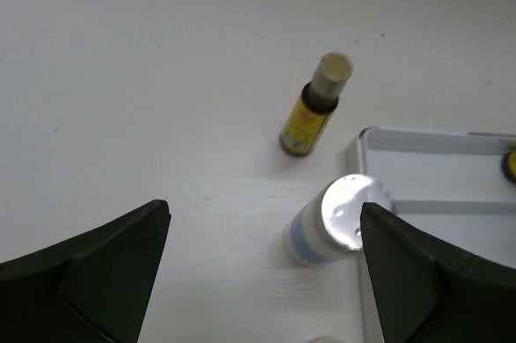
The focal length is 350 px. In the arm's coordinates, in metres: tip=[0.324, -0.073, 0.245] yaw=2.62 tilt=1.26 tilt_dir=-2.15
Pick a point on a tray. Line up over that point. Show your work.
Tray: pixel (446, 185)
Where the gripper would land: (228, 264)
Error right in the picture ~ 0.263 m
Error up in the picture ~ 0.100 m
Picture right, in the arm's axes = (cos(yaw), sin(yaw)) = (cos(2.62), sin(2.62)) = (-0.867, 0.498)
Picture up, in the arm's axes = (-sin(yaw), cos(yaw)) = (-0.498, -0.867)
Move = error right * picture right + error up * picture up = 0.263 * (-0.867, 0.498) + 0.100 * (-0.498, -0.867) = (-0.278, 0.044) m
Goal = tip + move = (0.324, -0.073) + (-0.278, 0.044) = (0.046, -0.029) m
Distance to move = sqrt((-0.278)**2 + 0.044**2) = 0.281 m
Lined up already (within 0.02 m)? 0.281 >= 0.02, so no
